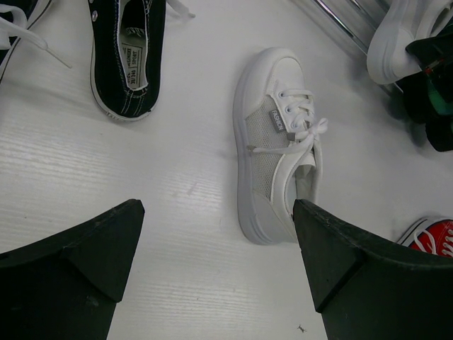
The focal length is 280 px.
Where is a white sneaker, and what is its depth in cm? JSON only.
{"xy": [279, 142], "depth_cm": 29.5}
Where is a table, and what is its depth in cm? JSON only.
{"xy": [177, 234], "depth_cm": 29.6}
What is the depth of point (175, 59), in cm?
31.4
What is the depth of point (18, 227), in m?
0.23
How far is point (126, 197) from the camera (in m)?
0.28
